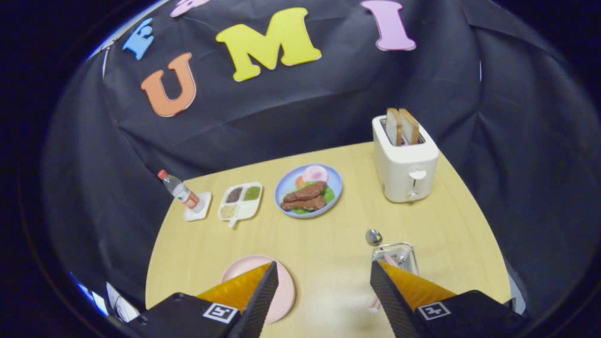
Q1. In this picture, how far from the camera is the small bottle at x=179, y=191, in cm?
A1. About 54.5 centimeters.

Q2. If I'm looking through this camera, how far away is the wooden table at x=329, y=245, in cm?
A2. About 40.6 centimeters.

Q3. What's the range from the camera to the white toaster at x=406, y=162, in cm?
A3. About 34.1 centimeters.

